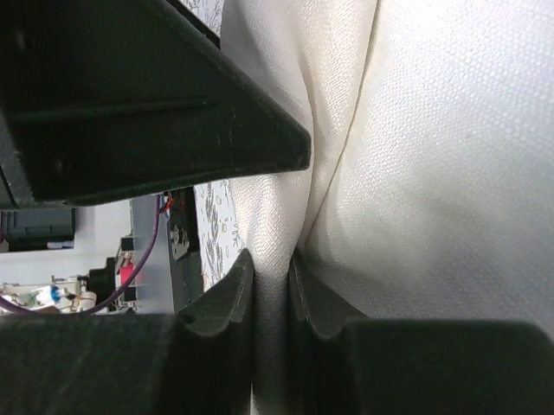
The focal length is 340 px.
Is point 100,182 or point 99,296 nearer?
point 100,182

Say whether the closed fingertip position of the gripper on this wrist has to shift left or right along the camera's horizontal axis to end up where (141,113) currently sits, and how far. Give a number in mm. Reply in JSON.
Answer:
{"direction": "left", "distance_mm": 37}

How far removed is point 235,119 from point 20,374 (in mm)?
83

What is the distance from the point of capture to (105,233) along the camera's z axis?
2.169 metres

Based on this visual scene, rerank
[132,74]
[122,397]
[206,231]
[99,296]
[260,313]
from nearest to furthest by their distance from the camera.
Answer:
[122,397], [132,74], [260,313], [206,231], [99,296]

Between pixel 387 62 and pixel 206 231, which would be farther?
pixel 206 231

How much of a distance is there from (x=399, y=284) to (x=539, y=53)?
6.7cm

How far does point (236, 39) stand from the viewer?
12.2 cm

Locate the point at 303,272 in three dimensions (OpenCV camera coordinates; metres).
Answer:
(0.008, 0.020, 0.110)

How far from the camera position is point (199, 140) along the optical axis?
10.2cm

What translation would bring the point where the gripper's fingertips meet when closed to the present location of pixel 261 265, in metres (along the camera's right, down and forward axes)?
(-0.004, 0.000, -0.028)

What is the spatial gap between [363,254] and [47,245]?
2.379 m

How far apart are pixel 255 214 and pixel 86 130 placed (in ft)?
0.200

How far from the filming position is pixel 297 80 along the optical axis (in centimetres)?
11.9

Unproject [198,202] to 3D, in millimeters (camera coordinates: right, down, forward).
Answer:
(-67, -7, 291)

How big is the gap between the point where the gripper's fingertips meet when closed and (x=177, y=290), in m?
0.257

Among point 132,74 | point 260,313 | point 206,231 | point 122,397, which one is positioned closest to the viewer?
point 122,397

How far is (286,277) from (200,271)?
184mm

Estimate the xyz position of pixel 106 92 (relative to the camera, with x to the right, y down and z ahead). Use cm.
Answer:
(-4.6, -3.2, 9.0)

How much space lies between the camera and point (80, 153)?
9.6cm

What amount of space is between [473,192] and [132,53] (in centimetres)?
9.4

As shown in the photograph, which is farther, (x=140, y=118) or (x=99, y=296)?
(x=99, y=296)

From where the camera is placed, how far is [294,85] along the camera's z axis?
0.389 ft

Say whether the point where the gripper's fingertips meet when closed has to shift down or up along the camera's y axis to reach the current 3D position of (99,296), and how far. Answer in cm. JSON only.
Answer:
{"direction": "down", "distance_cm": 22.2}

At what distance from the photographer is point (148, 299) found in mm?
559

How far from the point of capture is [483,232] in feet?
0.268

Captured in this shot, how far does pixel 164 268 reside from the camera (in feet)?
1.411
